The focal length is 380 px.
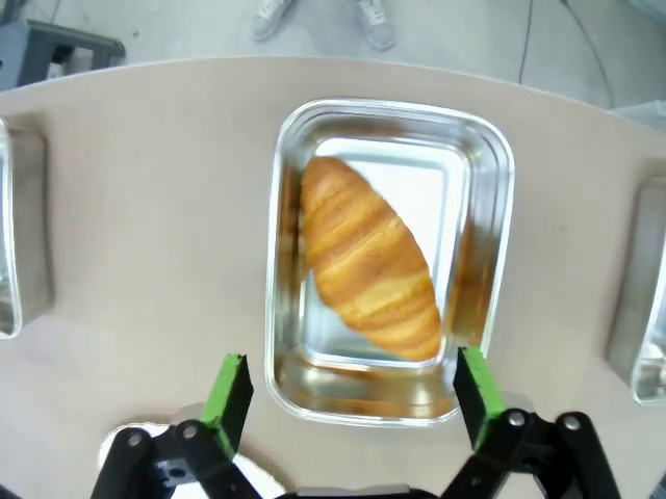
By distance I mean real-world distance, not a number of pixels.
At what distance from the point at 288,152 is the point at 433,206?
103mm

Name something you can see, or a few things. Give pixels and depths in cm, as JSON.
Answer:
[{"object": "container", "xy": [283, 261], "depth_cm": 21.6}, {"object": "bread", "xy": [369, 255], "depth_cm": 20.5}]

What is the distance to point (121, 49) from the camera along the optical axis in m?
1.063

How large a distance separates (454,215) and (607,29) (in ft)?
4.677

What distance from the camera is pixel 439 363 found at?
26.0 centimetres

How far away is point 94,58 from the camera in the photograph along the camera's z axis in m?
0.998

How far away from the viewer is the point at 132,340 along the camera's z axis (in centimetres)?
27.9

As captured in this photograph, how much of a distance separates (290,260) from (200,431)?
15.0 centimetres

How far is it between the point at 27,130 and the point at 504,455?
398 mm

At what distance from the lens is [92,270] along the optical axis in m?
0.270

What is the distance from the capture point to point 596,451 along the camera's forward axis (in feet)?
0.229

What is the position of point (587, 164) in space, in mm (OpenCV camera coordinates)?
(187, -68, 227)

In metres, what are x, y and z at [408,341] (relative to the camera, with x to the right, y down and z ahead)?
(0.046, 0.052, 0.224)

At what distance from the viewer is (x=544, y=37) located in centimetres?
97.3

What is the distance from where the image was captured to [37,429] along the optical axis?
0.319 meters

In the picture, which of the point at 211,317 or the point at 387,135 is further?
the point at 211,317

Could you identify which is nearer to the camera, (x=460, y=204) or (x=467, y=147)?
(x=467, y=147)
